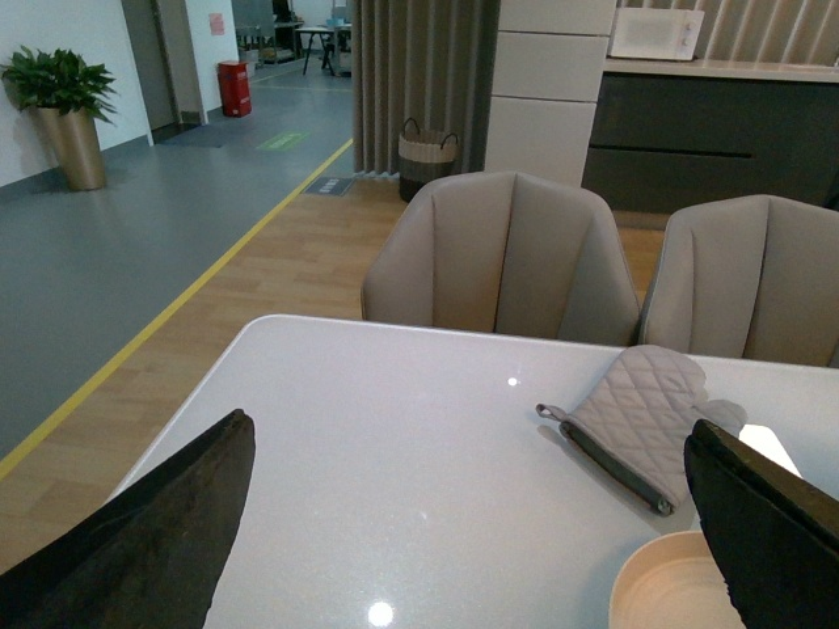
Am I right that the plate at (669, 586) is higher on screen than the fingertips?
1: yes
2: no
2
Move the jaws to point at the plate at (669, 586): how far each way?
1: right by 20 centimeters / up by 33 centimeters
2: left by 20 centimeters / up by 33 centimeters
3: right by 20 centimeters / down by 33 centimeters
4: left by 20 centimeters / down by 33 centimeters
3
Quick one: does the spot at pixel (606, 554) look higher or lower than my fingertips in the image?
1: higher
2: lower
2
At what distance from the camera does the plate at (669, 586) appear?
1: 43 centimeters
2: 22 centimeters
1
